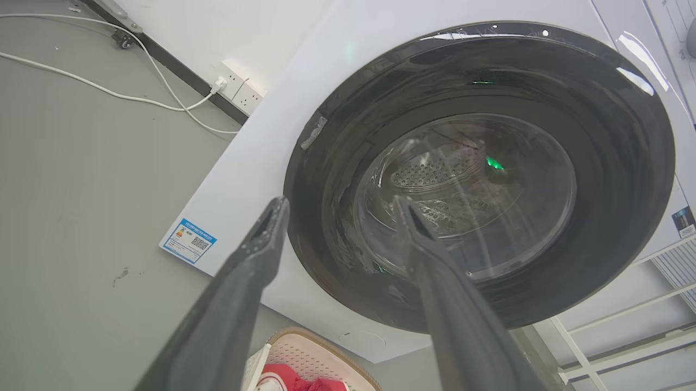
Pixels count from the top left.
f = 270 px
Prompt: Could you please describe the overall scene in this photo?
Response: A white front-loading washing machine with a round, dark-rimmed door stands on a grey floor, seen at a tilted angle with two dark gripper fingers in front of it. A light-coloured basket with red items inside is at the bottom edge, and a white rack is at the lower right. On the left, white cables run across the floor near a power strip by the wall.

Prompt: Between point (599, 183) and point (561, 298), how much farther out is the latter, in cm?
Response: 8.7

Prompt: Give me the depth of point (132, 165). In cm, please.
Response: 65.2

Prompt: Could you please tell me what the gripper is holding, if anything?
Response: Nothing; its fingers are open and empty.

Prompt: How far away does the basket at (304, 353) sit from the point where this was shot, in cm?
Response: 50.9

